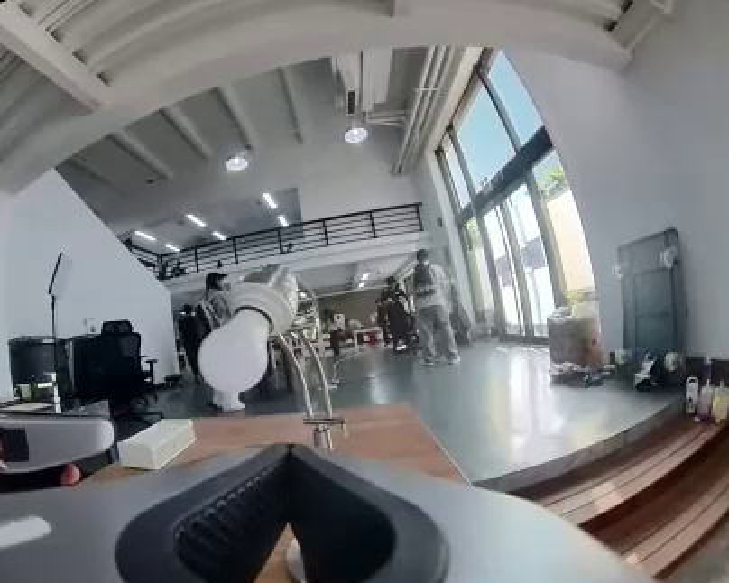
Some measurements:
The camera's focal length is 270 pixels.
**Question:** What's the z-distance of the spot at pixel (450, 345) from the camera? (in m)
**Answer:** It's about 4.047 metres away.

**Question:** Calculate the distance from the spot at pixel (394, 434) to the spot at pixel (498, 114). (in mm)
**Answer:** It comes to 4735 millimetres.

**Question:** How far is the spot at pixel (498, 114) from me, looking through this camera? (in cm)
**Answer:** Somewhere near 377.0 centimetres.

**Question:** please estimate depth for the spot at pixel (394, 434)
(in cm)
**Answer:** Looks like 83.6 centimetres.

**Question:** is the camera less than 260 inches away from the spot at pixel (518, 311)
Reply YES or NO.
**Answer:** YES

